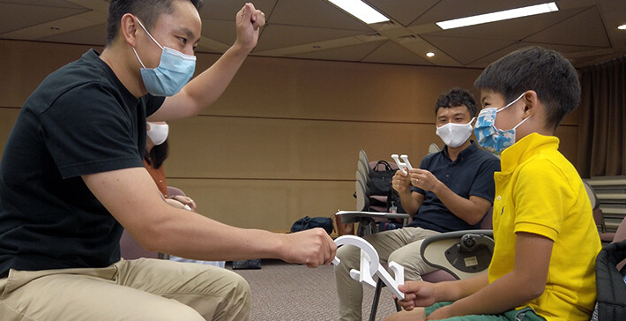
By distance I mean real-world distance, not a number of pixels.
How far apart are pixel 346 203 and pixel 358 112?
48.8 inches

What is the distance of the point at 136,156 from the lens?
0.97 m

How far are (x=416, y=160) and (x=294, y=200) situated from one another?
5.86ft

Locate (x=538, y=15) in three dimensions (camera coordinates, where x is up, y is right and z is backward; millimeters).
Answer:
(1365, 2120, -4885)

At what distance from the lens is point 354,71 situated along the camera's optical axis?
7057 mm

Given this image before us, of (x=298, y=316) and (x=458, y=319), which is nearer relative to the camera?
(x=458, y=319)

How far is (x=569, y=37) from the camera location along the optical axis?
5570mm

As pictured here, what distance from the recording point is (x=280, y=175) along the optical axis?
270 inches

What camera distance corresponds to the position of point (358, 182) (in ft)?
15.8

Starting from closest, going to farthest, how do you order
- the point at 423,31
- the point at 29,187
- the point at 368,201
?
1. the point at 29,187
2. the point at 368,201
3. the point at 423,31

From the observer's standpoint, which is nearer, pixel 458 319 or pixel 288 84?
pixel 458 319

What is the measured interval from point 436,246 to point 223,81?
2.96ft

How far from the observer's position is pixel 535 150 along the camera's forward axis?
3.72 feet

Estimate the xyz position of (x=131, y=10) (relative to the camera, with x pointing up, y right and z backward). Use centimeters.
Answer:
(36, -43, -123)

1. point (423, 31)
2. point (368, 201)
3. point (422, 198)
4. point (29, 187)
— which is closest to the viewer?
point (29, 187)

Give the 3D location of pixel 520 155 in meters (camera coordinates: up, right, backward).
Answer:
(0.01, 0.46, -1.16)

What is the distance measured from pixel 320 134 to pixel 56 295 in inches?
239

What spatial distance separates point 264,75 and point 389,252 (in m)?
4.79

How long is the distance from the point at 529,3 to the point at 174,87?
13.7 feet

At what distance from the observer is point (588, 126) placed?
6993 mm

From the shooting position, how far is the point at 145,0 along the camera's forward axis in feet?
4.04

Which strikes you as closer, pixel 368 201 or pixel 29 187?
pixel 29 187

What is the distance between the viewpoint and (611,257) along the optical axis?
1.02m
